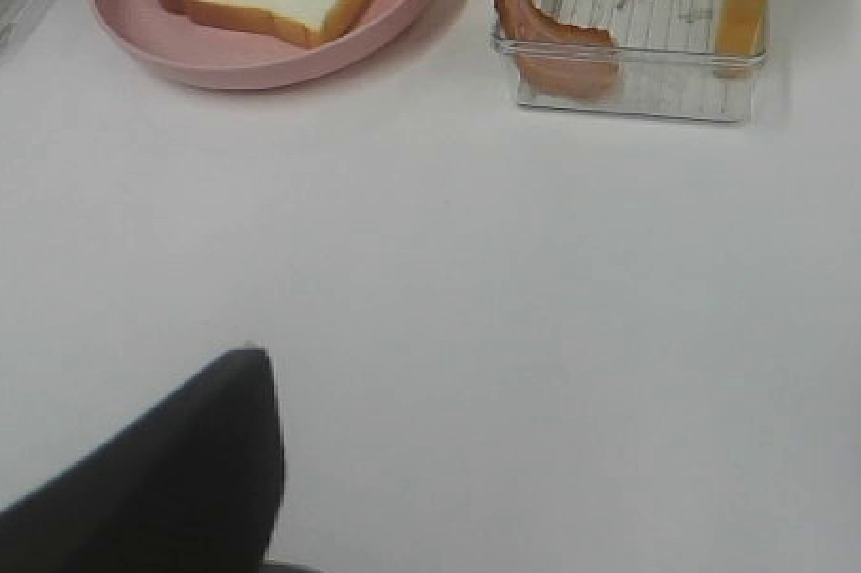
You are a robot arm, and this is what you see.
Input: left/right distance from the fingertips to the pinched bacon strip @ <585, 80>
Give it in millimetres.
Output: right: 19 mm
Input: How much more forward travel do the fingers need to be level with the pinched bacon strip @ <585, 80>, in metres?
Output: 0.346 m
